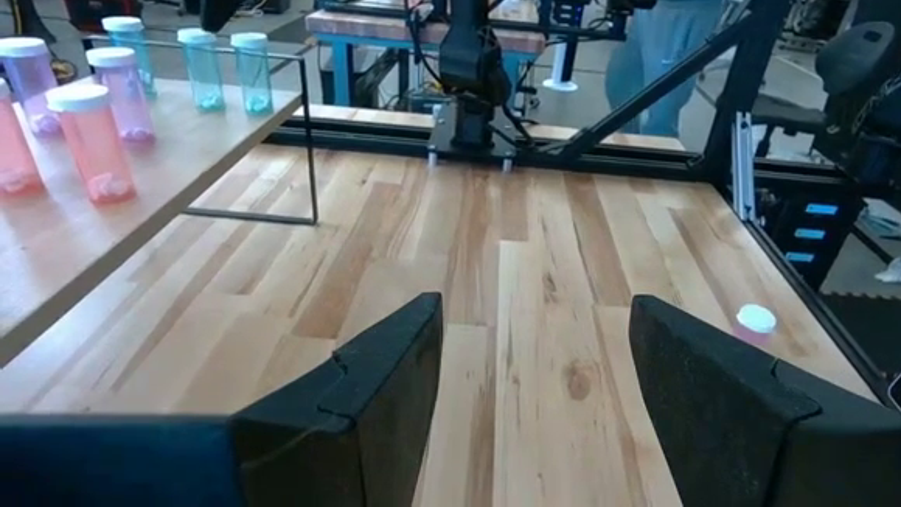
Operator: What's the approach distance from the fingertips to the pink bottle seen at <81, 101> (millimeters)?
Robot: 174
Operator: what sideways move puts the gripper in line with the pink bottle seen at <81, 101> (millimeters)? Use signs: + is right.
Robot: -233
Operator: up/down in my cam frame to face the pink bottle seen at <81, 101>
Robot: up
